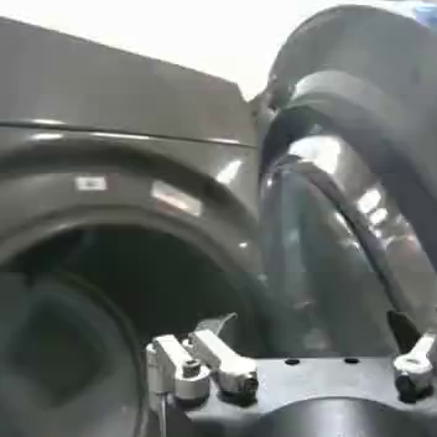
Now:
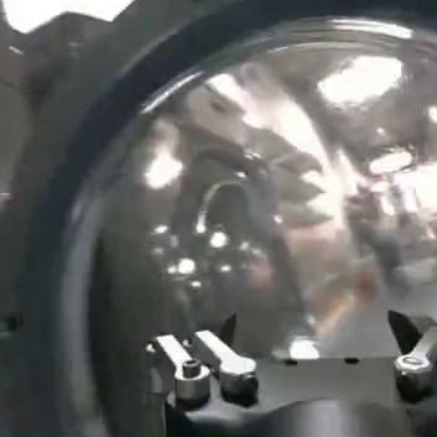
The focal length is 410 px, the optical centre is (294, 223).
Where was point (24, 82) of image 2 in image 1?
[261, 141]
